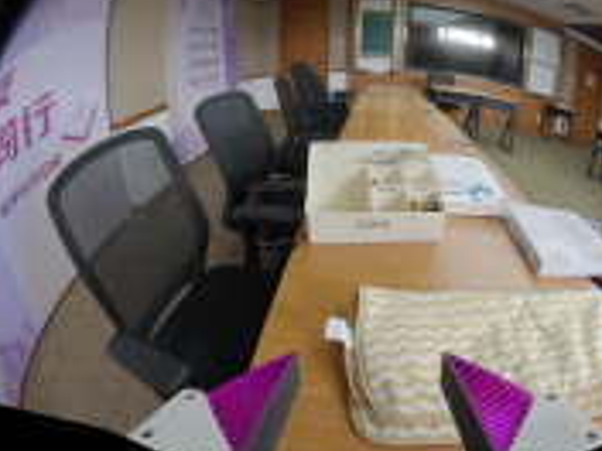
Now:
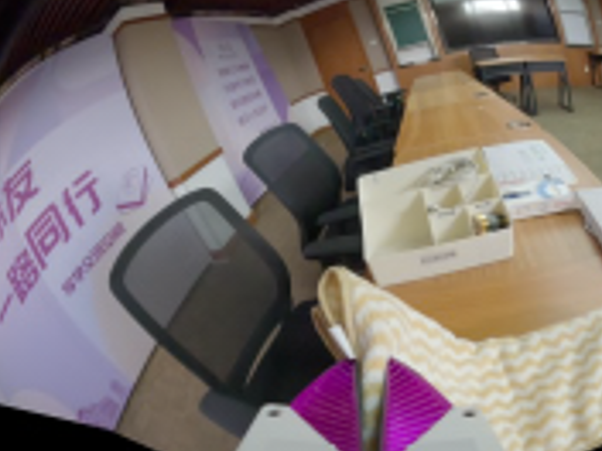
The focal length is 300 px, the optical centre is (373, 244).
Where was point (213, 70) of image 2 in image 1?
[186, 25]
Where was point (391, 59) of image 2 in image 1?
[350, 62]
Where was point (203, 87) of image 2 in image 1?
[171, 39]
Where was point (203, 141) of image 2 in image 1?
[153, 93]
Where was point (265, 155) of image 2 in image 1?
[214, 115]
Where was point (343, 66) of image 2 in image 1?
[304, 55]
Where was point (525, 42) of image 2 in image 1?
[485, 79]
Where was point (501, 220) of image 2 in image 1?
[435, 205]
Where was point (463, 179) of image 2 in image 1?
[407, 165]
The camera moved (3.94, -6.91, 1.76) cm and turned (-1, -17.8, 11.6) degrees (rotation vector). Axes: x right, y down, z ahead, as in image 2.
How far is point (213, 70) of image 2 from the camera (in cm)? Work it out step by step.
Match in image 1: (186, 25)
Lens distortion: too large to triangulate
Depth ≈ 259.7 cm
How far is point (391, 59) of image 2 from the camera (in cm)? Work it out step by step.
Match in image 1: (350, 62)
Lens distortion: too large to triangulate
Depth ≈ 461.4 cm
